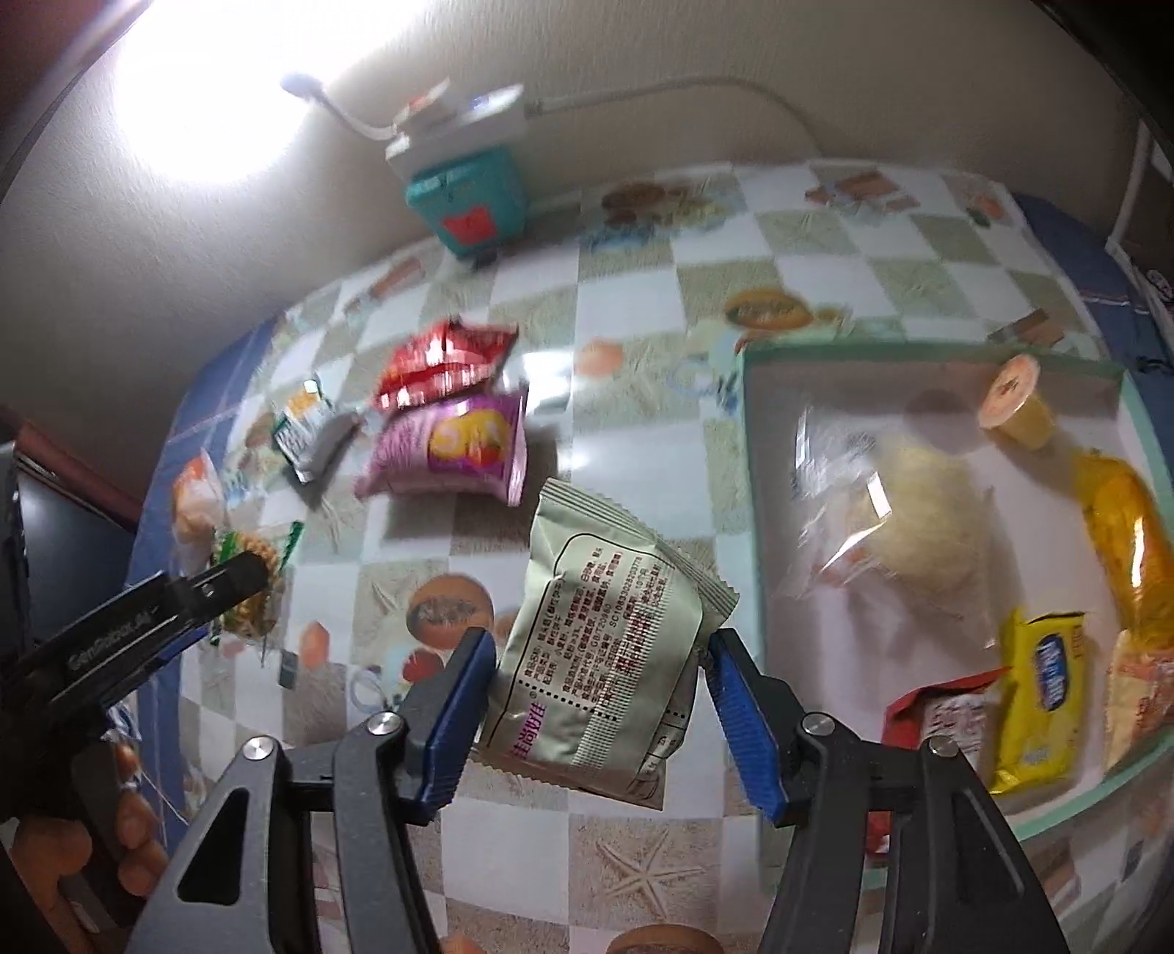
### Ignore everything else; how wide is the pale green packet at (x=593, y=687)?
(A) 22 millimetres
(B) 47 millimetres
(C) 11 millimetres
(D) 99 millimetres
(B) 47 millimetres

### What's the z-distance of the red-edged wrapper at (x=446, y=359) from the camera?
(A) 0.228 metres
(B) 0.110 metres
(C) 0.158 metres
(A) 0.228 metres

